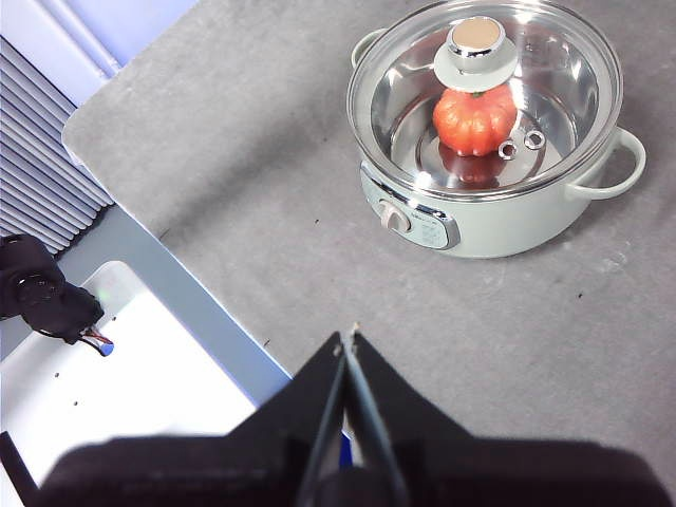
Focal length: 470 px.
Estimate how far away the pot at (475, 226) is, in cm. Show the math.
True span ≈ 22.9 cm
Edges: (361, 162), (622, 84)
Span in pixels = √((622 - 361)² + (162 - 84)²) = 272 px
Distance from the camera = focal length · true span / span in pixels = 470 · 22.9 / 272 = 39.6 cm
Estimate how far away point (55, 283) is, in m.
0.511
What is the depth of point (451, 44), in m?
0.402
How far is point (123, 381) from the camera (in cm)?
54.7
